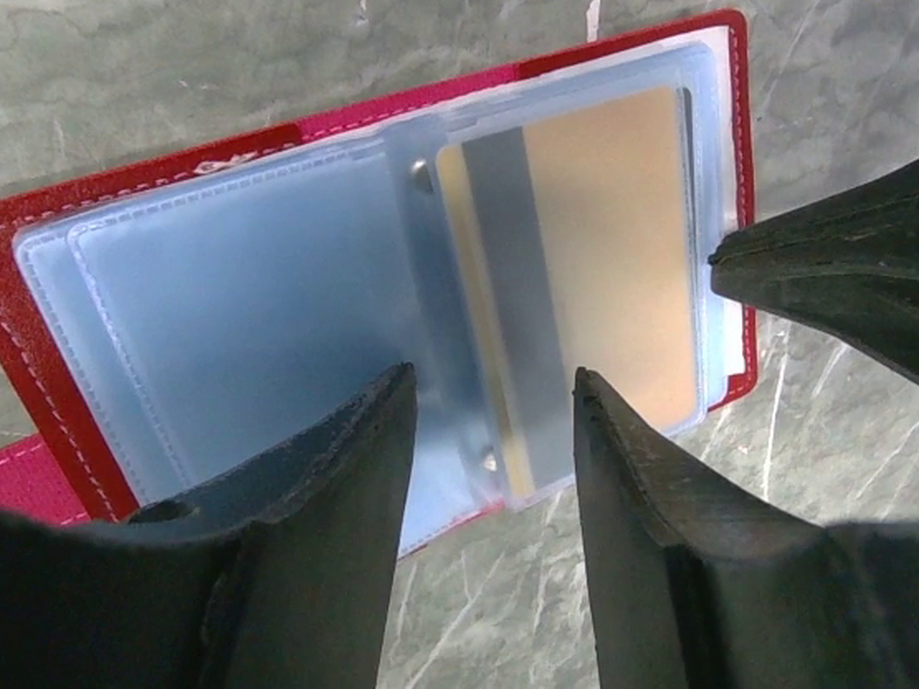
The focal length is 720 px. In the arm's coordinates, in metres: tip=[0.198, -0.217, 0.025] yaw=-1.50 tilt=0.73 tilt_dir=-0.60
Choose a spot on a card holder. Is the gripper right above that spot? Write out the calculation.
Card holder: at (473, 242)
Spot straight below the gripper: (480, 369)
Gap right in the image ≈ -0.001 m
Gap up in the image ≈ 0.029 m
Image right, in the arm's axes = (cos(yaw), sin(yaw)) = (cos(-1.50), sin(-1.50)) = (0.071, -0.997)
Image up, in the arm's axes = (-sin(yaw), cos(yaw)) = (0.997, 0.071)
Move = gap right × image right + gap up × image up = -0.001 × (0.071, -0.997) + 0.029 × (0.997, 0.071) = (0.029, 0.003) m
New position = tip + move = (0.198, -0.217) + (0.029, 0.003) = (0.227, -0.214) m
Distance to move = √(0.029² + 0.003²) = 0.029 m
Lined up (within 0.02 m)? 0.029 ≥ 0.02, so no
